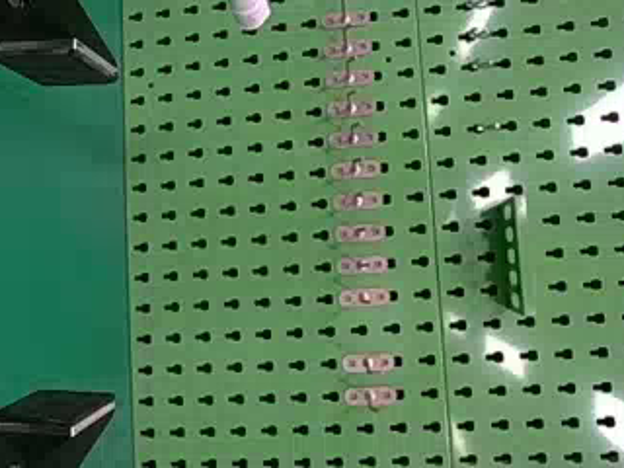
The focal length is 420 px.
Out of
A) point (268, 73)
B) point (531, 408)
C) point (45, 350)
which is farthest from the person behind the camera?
point (268, 73)

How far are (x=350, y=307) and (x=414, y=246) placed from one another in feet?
0.449

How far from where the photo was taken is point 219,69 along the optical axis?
0.707 metres

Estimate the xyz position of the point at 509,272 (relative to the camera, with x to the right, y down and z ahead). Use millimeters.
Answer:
(282, 54, 592)

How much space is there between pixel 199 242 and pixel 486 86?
0.525m

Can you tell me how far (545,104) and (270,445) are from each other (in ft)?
2.235

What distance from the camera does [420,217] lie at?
2.136 feet

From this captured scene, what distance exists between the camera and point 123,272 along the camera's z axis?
0.696 m

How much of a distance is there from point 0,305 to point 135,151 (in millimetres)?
339

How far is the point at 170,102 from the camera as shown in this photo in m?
0.725

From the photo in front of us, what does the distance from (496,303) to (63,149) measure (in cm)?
65.6

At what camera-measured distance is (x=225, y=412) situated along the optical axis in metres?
0.668

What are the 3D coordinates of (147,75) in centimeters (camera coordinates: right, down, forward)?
(-28.1, -27.2, 72.4)

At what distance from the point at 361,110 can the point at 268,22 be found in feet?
0.720

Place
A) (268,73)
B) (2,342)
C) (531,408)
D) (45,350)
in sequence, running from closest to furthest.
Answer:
(2,342), (45,350), (531,408), (268,73)

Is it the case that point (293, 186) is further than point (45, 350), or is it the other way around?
point (293, 186)

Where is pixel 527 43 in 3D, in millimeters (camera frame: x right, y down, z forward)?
(337, -297, 649)

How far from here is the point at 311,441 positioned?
2.128 feet

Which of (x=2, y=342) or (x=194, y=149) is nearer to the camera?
(x=2, y=342)

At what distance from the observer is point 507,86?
2.124 feet

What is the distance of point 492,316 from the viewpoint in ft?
2.055

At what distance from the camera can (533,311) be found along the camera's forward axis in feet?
1.831

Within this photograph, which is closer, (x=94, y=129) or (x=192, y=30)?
(x=94, y=129)
